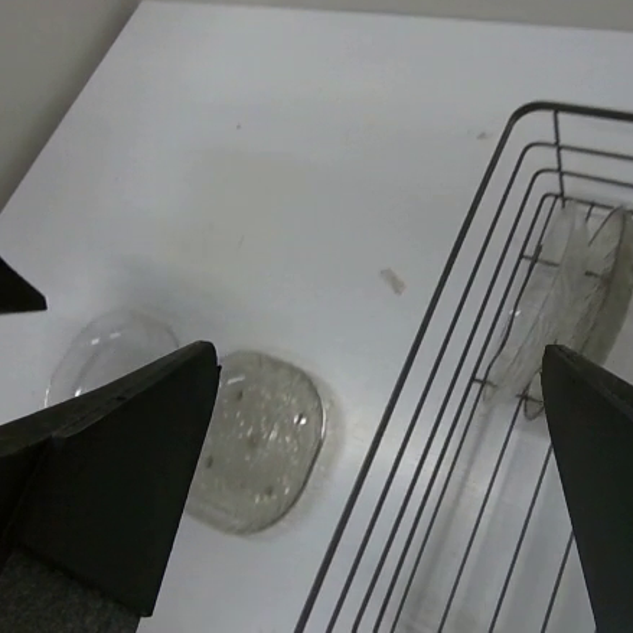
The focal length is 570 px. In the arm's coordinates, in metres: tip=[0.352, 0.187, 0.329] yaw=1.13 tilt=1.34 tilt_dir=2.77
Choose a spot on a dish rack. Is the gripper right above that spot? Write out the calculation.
Dish rack: pixel (452, 539)
Where the gripper would land: (517, 488)
Gap right in the image ≈ -0.050 m
Gap up in the image ≈ -0.034 m
Image right, in the arm's axes = (cos(yaw), sin(yaw)) = (cos(1.13), sin(1.13)) = (0.427, 0.904)
Image up, in the arm's axes = (-sin(yaw), cos(yaw)) = (-0.904, 0.427)
Move = gap right × image right + gap up × image up = -0.050 × (0.427, 0.904) + (-0.034) × (-0.904, 0.427) = (0.009, -0.060) m
New position = tip + move = (0.352, 0.187) + (0.009, -0.060) = (0.361, 0.127) m
Length of the move = √(0.009² + (-0.060)²) = 0.061 m
Lined up (within 0.02 m)? 0.061 ≥ 0.02, so no
